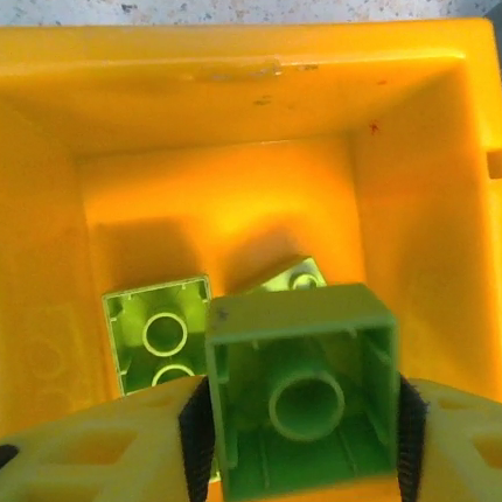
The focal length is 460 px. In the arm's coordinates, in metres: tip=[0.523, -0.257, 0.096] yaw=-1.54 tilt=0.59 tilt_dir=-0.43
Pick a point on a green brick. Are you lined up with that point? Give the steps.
Green brick: pixel (304, 351)
Spot straight below the gripper: (303, 400)
Error right in the picture ~ -0.002 m
Error up in the picture ~ 0.011 m
Picture right, in the arm's axes = (cos(yaw), sin(yaw)) = (cos(-1.54), sin(-1.54)) = (0.031, -1.000)
Picture up, in the arm's axes = (-sin(yaw), cos(yaw)) = (1.000, 0.031)
Move = error right * picture right + error up * picture up = -0.002 * (0.031, -1.000) + 0.011 * (1.000, 0.031) = (0.011, 0.002) m
New position = tip + move = (0.523, -0.257) + (0.011, 0.002) = (0.534, -0.255) m
Distance to move = sqrt(0.011**2 + 0.002**2) = 0.011 m
Lined up (within 0.02 m)? 0.011 < 0.02, so yes
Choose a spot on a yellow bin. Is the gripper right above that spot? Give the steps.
Yellow bin: pixel (426, 188)
Spot straight below the gripper: (303, 400)
Error right in the picture ~ 0.042 m
Error up in the picture ~ 0.049 m
Picture right, in the arm's axes = (cos(yaw), sin(yaw)) = (cos(-1.54), sin(-1.54)) = (0.031, -1.000)
Picture up, in the arm's axes = (-sin(yaw), cos(yaw)) = (1.000, 0.031)
Move = error right * picture right + error up * picture up = 0.042 * (0.031, -1.000) + 0.049 * (1.000, 0.031) = (0.050, -0.040) m
New position = tip + move = (0.523, -0.257) + (0.050, -0.040) = (0.573, -0.297) m
Distance to move = sqrt(0.050**2 + (-0.040)**2) = 0.064 m
Lined up (within 0.02 m)? 0.064 >= 0.02, so no
